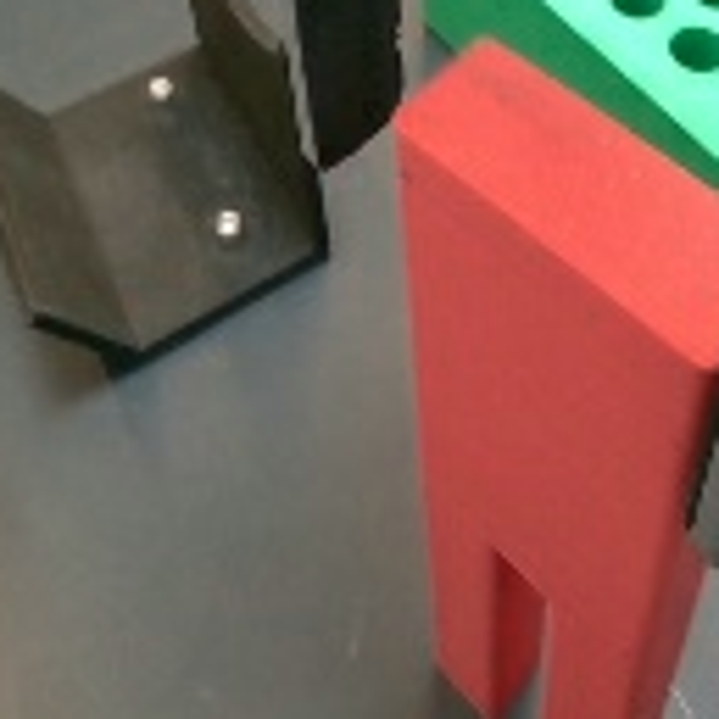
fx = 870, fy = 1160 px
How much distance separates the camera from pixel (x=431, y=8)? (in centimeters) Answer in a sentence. The distance between the camera and pixel (x=431, y=8) comes out to 40.9 centimeters.
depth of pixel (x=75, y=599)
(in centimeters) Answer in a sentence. The estimated depth of pixel (x=75, y=599) from the camera is 28.4 centimeters.
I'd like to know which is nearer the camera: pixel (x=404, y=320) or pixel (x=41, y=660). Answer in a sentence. Of pixel (x=404, y=320) and pixel (x=41, y=660), nearest the camera position is pixel (x=41, y=660).
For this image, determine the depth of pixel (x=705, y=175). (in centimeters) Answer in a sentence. Pixel (x=705, y=175) sits 29.0 centimeters from the camera.
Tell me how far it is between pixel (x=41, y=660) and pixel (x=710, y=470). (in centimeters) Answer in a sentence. Pixel (x=41, y=660) and pixel (x=710, y=470) sit about 22.0 centimeters from each other.
